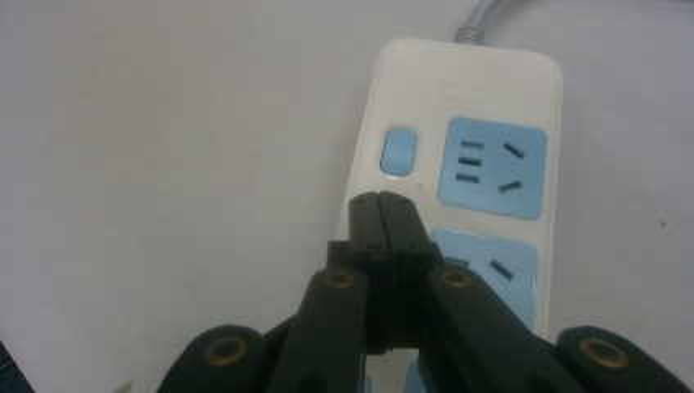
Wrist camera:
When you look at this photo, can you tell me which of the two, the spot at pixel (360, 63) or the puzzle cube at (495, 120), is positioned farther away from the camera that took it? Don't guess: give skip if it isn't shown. skip
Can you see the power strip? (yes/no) Yes
